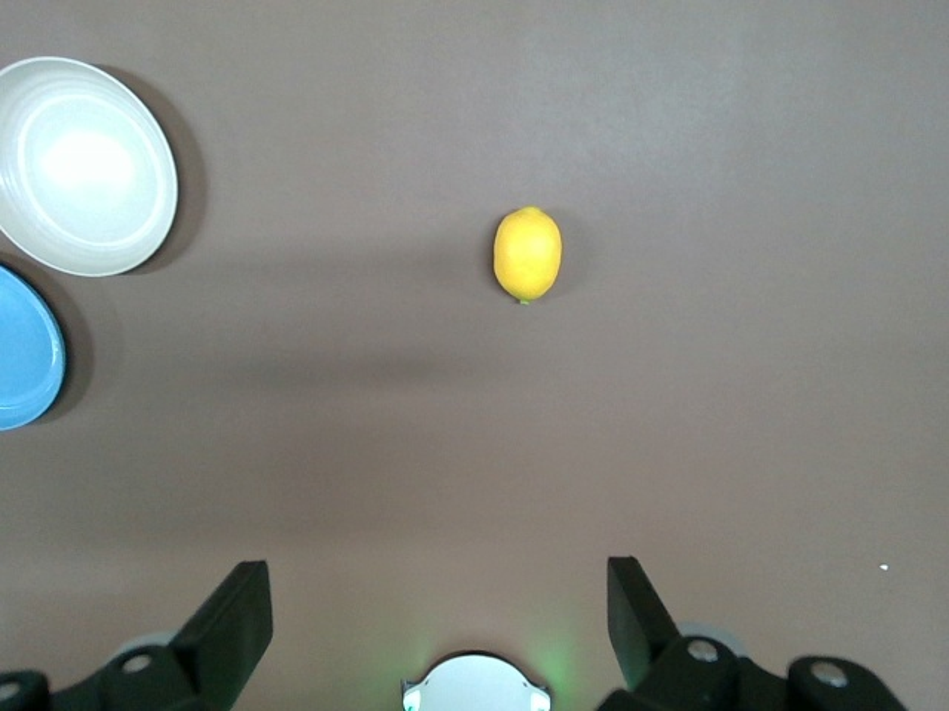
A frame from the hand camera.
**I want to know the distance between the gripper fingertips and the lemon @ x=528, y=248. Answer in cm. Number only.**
38.9

